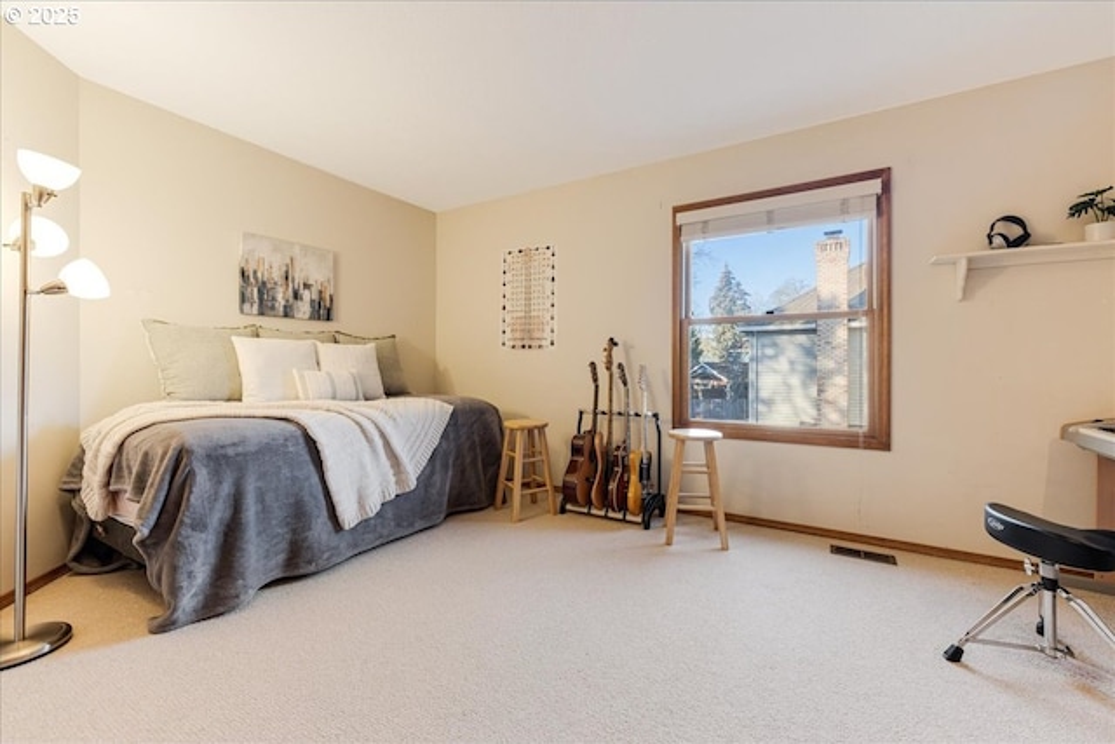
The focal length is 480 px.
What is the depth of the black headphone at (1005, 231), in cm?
226.1
